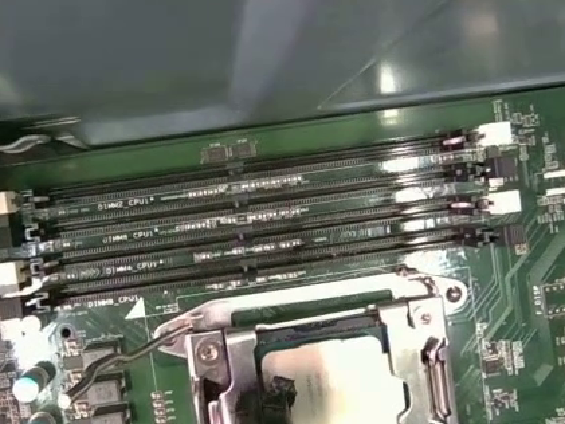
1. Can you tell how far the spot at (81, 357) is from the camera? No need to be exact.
0.17 m
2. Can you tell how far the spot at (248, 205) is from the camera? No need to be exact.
0.17 m
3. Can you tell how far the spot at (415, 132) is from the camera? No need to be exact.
0.18 m
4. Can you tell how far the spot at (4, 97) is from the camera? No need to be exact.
0.10 m
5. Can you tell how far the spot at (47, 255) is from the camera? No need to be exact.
0.16 m
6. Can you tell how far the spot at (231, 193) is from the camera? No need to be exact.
0.17 m
